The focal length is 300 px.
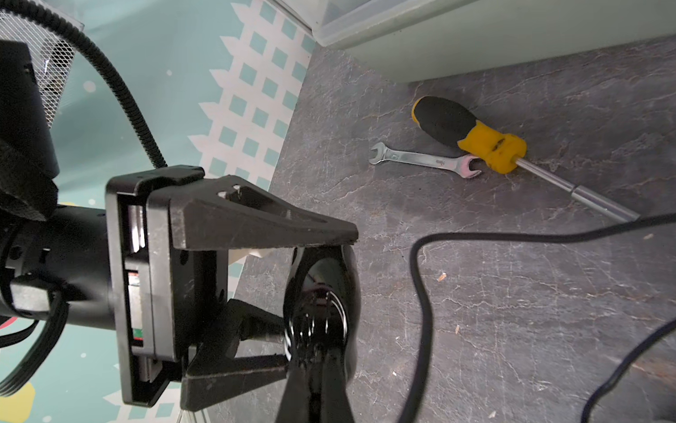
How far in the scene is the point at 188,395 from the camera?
0.127 metres

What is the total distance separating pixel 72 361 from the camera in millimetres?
481

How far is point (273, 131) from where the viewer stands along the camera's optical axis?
64.6 cm

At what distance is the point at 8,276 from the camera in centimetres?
12.3

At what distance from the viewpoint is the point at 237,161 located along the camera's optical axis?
607 mm

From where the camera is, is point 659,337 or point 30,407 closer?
point 659,337

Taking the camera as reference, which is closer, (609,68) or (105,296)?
(105,296)

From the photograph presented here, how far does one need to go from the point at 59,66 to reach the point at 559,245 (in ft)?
1.683

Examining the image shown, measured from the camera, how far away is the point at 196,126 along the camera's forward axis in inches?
21.66

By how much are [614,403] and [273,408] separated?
1.130 ft

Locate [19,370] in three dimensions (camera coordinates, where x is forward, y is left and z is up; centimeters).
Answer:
(10.4, 12.5, -5.8)

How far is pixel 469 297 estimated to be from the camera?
24.1 cm

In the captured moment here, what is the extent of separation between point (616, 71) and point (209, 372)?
296 mm

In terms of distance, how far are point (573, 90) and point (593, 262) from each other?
11.4 cm

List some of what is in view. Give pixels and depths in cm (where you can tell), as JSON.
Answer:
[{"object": "black cable", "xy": [425, 329]}, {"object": "wrench", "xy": [423, 160], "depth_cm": 30.9}, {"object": "yellow-handled screwdriver", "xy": [487, 144], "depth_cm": 23.8}]

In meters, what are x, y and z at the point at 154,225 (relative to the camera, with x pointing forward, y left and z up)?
(0.112, 0.072, -0.005)

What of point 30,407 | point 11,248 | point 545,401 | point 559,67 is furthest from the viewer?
point 30,407

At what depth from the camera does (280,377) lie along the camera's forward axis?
0.139 m
